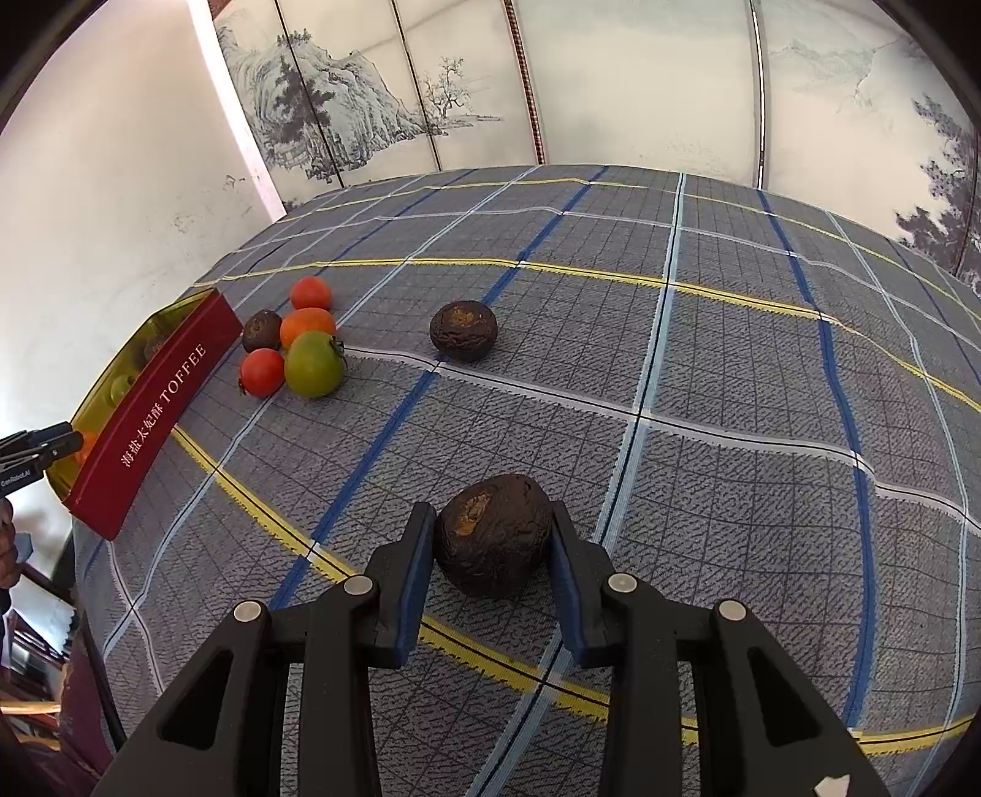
Jaw opening for the dark brown fruit at pixel (492, 530)? Roughly is fine. Don't use digits. thirty-eight millimetres
depth from camera for the dark brown fruit at pixel (492, 530)
Roughly is fine. Don't use digits. one hundred millimetres
What is the distance between the green fruit at pixel (314, 358) and the dark brown fruit at pixel (492, 530), measured point to point? Roughly is fine. Don't use digits. one hundred thirty-six millimetres
